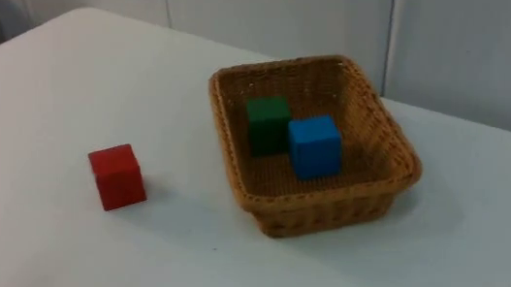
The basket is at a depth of 23.5 inches.
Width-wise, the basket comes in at 7.8 inches.
